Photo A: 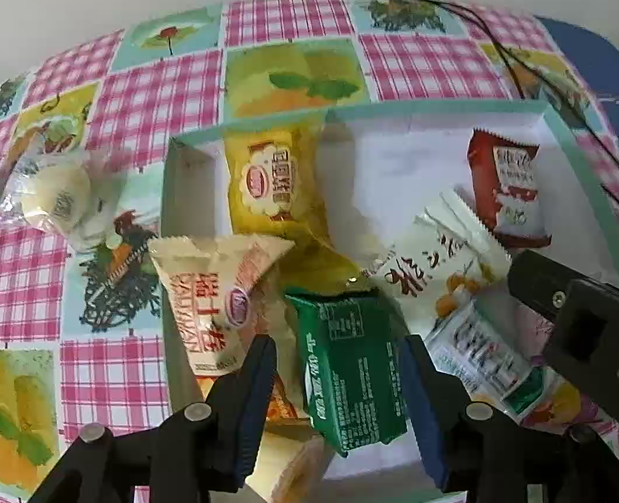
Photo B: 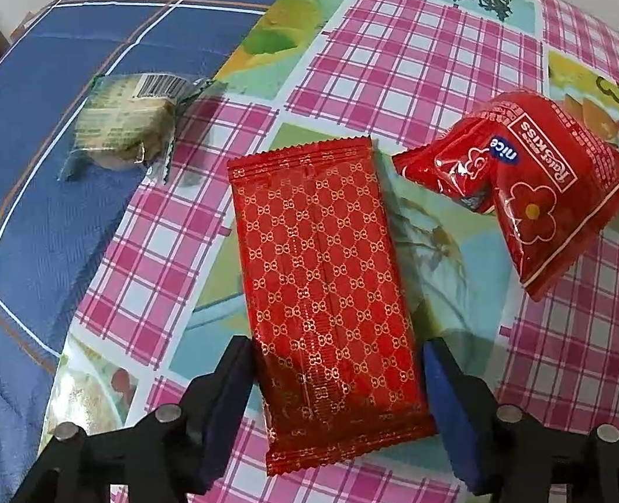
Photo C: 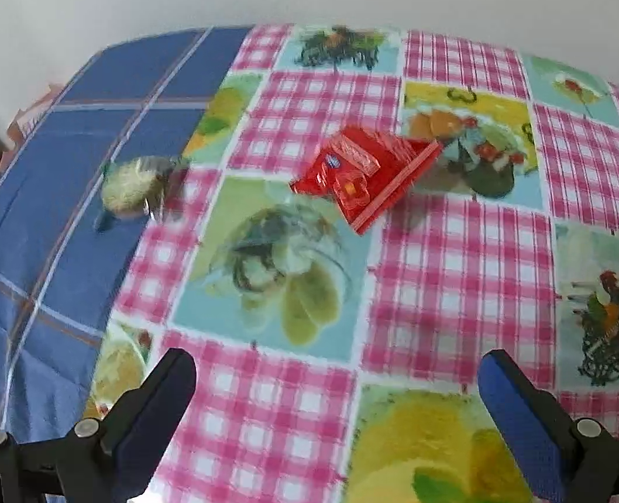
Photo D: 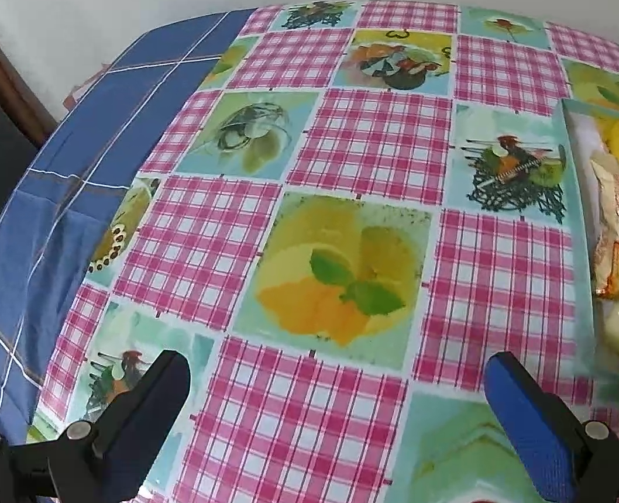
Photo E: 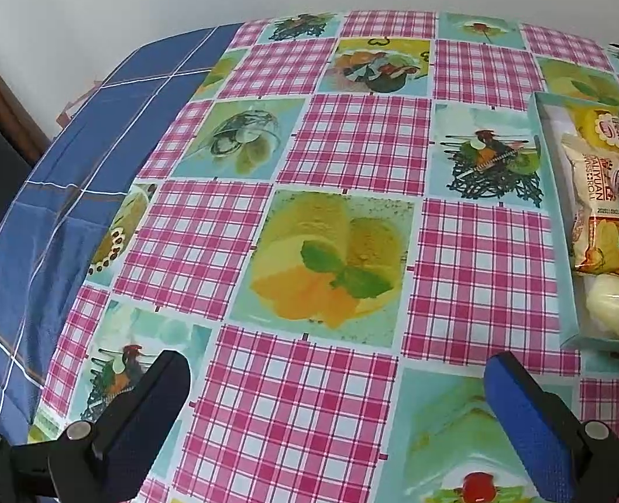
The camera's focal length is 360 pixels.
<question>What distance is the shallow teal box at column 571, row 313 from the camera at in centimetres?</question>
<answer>16.8 centimetres</answer>
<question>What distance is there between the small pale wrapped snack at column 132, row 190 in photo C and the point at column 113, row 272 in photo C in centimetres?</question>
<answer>6.2 centimetres</answer>
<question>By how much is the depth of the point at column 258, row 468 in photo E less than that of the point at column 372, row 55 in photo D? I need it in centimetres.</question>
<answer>15.4 centimetres</answer>
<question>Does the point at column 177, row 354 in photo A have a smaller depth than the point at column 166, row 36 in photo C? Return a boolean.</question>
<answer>True</answer>
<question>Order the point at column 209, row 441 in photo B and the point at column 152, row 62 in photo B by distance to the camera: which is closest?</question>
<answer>The point at column 209, row 441 in photo B</answer>
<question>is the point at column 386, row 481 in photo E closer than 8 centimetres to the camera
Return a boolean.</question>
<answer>False</answer>
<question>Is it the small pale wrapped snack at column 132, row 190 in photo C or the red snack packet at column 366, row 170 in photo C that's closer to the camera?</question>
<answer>The red snack packet</answer>
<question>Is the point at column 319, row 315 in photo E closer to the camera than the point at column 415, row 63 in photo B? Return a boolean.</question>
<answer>False</answer>
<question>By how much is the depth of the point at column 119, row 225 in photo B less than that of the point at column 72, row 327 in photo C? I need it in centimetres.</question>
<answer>7.6 centimetres</answer>
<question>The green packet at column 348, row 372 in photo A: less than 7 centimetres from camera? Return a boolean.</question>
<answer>False</answer>
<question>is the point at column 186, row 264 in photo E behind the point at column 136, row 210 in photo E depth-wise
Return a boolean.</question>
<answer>False</answer>
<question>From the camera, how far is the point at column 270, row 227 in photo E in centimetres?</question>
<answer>27.8 centimetres</answer>
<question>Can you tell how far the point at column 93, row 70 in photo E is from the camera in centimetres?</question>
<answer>72.6 centimetres</answer>
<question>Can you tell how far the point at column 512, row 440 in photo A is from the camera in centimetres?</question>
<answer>6.1 centimetres</answer>
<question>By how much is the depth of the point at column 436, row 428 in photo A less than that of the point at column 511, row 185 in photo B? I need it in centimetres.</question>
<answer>2.5 centimetres</answer>
